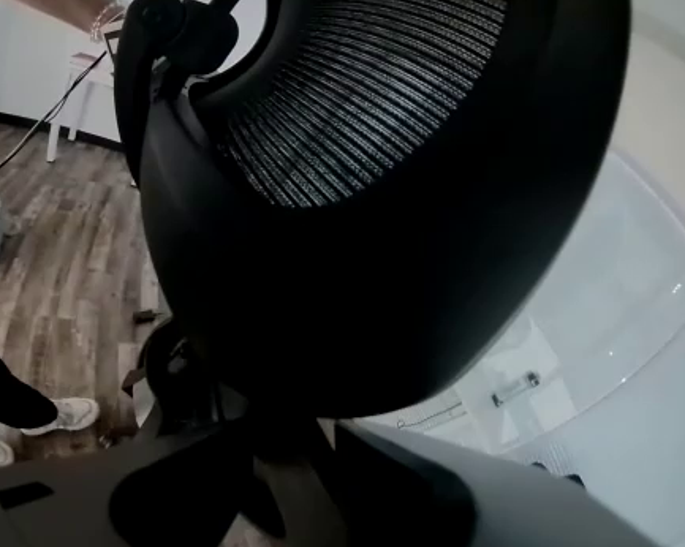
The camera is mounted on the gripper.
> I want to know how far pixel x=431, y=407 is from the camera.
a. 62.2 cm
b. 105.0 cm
b
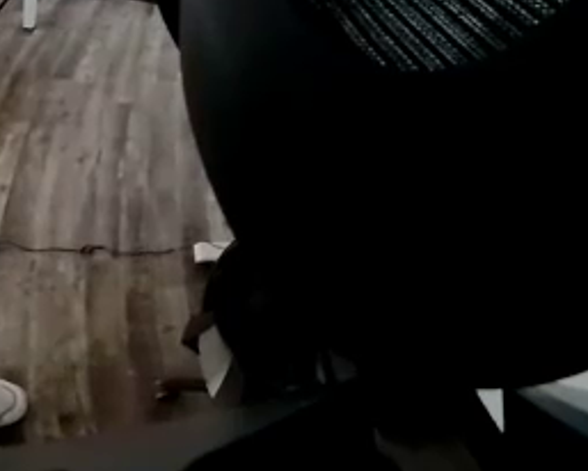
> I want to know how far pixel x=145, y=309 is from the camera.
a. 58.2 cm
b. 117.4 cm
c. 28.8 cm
b
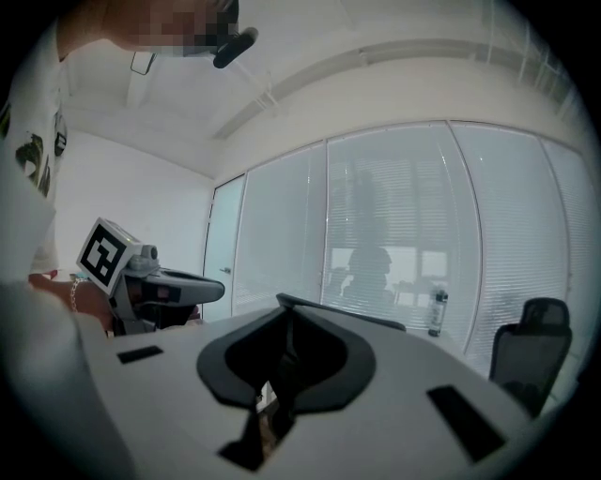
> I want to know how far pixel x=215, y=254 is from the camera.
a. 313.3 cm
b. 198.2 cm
b
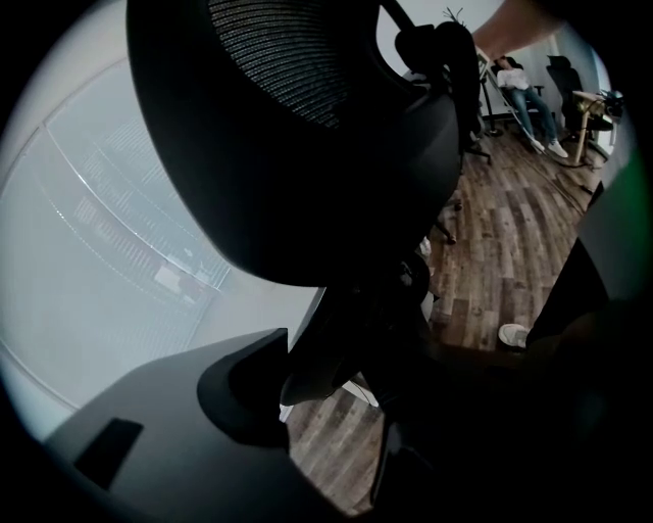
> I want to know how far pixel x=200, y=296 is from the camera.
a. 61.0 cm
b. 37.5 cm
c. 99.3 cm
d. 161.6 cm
a
